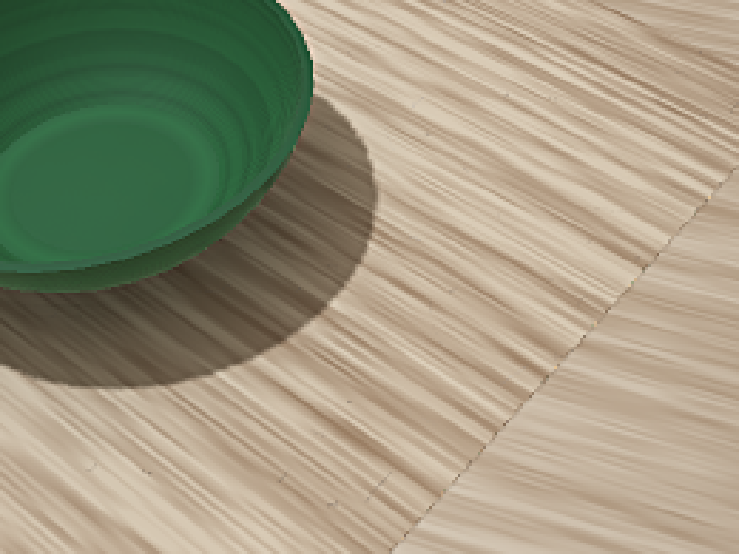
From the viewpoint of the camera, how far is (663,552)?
11.51 inches

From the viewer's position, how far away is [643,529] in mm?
296

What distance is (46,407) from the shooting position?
32.6 centimetres

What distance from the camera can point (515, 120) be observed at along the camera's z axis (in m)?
0.392

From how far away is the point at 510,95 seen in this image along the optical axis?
1.313 ft

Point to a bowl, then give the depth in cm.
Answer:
(72, 117), 39.3 cm

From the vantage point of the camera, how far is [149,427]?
321 millimetres

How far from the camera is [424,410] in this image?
1.053 feet

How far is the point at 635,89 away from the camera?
40.0 centimetres
